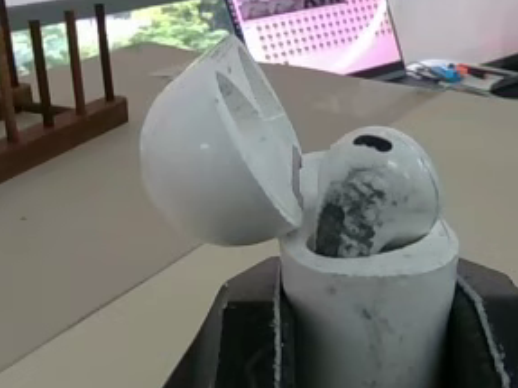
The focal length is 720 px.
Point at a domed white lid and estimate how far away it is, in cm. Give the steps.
Location: (219, 141)
Edges: (178, 76), (260, 240)
Apparent span = √((260 - 178)² + (240 - 76)²) = 183 px
Physical span ≈ 2.0 cm
Distance = focal length × physical span / apparent span = 720 × 2.0 / 183 = 7.9 cm
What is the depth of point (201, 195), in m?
0.072
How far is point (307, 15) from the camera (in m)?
1.054
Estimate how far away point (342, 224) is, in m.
0.077
